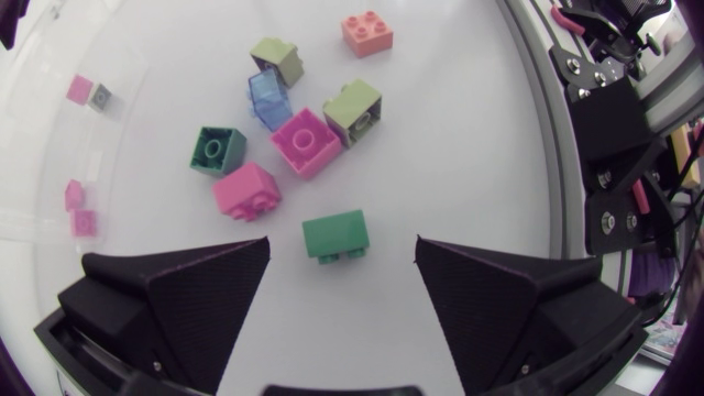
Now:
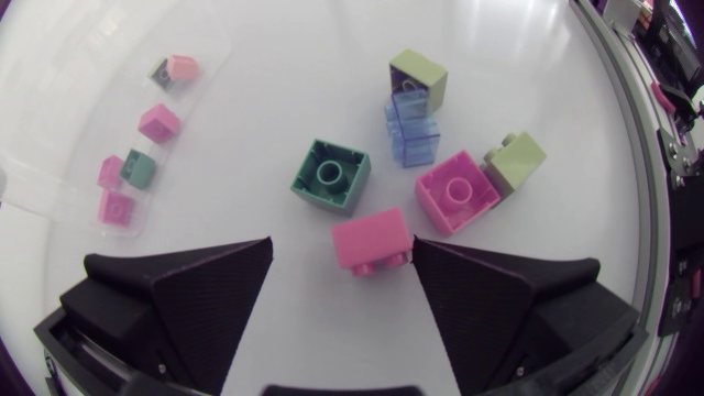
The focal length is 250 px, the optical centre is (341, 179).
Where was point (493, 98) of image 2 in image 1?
[351, 56]
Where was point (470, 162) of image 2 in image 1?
[311, 115]
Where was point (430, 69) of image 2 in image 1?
[279, 50]
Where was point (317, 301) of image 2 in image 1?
hidden
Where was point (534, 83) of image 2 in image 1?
[398, 32]
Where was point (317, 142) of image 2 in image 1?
[203, 128]
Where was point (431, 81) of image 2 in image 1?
[279, 60]
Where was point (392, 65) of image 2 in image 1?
[252, 54]
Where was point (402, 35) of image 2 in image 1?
[276, 21]
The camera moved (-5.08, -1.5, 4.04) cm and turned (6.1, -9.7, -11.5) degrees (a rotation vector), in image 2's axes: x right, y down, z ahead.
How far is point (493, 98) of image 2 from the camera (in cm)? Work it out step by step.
Match in image 1: (351, 56)
Lens distortion: too large to triangulate
Depth ~ 14.7 cm
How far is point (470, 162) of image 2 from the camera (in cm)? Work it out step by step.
Match in image 1: (311, 115)
Lens distortion: too large to triangulate
Depth ~ 11.3 cm
